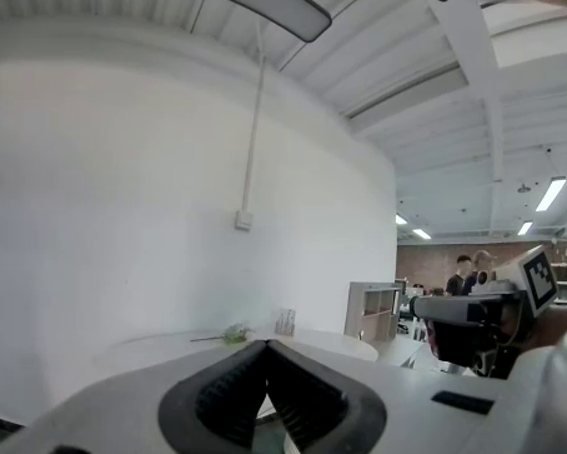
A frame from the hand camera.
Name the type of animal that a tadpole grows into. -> a frog or toad
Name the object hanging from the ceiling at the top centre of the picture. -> a ceiling light
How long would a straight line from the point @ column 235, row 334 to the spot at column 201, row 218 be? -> 0.57 m
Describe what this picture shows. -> A wrist or hand-held camera looks past dark gripper fingers at a pale table with a small green plant-like item on it, beside a tall white wall, with another device bearing a black-and-white square marker and people in the background at right.
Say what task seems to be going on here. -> operating a gripper at a table
